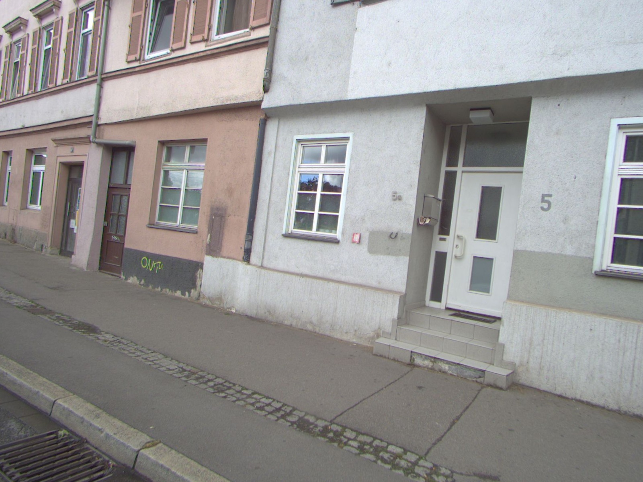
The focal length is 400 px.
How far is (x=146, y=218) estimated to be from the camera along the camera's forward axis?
9.00 meters

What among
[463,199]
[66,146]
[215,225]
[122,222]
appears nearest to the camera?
[463,199]

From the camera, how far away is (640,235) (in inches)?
164

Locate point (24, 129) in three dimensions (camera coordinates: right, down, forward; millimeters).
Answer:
(-9264, -3362, 13022)

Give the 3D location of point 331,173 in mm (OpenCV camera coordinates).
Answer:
(172, -1066, 6547)

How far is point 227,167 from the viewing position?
769 centimetres

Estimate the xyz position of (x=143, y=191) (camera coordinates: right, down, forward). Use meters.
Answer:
(-3.97, -1.05, 9.11)

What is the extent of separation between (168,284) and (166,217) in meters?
1.52

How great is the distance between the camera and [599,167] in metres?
4.39

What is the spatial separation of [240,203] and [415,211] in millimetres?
3422

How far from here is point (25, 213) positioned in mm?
12812

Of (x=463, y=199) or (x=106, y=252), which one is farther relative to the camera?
(x=106, y=252)

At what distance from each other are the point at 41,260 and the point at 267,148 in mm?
7512

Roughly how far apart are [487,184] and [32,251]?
12561mm

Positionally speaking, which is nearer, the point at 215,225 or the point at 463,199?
the point at 463,199

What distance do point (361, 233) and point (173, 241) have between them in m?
4.36

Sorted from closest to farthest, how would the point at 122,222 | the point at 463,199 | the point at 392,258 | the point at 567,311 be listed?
the point at 567,311 < the point at 392,258 < the point at 463,199 < the point at 122,222

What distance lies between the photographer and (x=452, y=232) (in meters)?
6.13

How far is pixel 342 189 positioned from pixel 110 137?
6562 mm

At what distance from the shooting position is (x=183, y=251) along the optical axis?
823cm

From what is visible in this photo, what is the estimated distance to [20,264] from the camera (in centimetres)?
984

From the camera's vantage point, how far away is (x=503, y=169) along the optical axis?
5786 millimetres

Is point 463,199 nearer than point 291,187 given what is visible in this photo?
Yes
